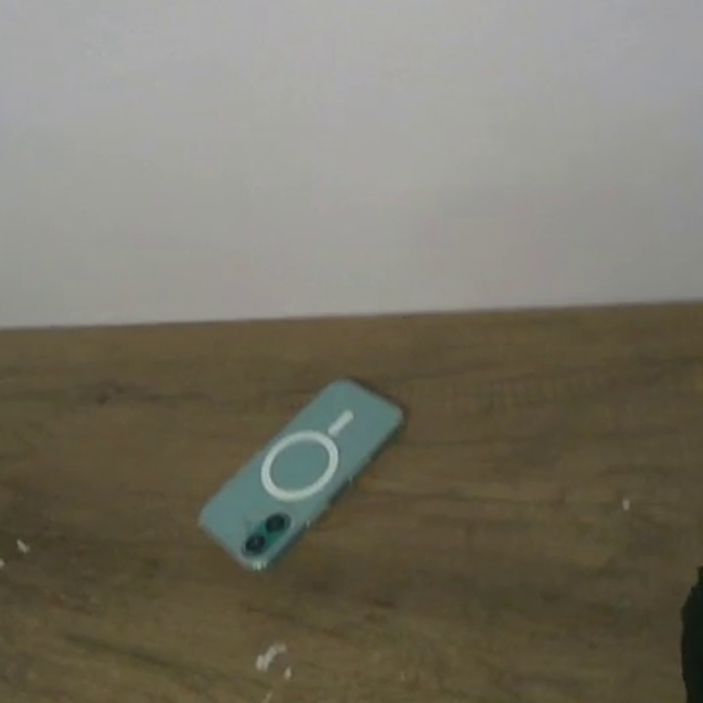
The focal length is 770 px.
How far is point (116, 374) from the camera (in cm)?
68.9
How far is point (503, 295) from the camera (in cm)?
57.9
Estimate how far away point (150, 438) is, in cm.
61.5
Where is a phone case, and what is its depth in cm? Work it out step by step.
Pixel: (287, 486)
Edges: (224, 548), (378, 394)
Span in the image = sqrt((378 - 224)**2 + (548 - 394)**2) = 218 px
Actual span ~ 15.2 cm
Depth = focal length * actual span / span in the image = 770 * 15.2 / 218 = 53.7 cm
